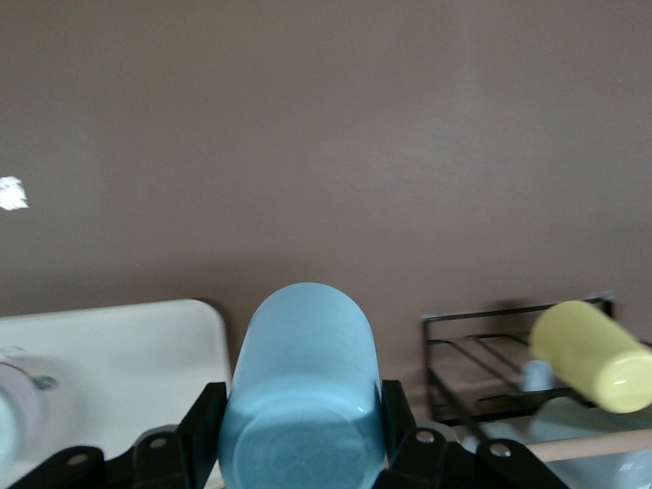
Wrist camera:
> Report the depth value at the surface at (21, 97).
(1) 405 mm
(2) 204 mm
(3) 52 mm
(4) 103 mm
(1)
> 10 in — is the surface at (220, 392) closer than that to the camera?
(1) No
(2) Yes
(2)
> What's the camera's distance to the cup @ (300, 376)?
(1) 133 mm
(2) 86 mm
(1)
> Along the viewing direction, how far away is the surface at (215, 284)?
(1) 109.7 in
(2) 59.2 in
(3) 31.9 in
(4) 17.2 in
(4)
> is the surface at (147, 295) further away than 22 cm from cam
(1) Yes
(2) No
(1)
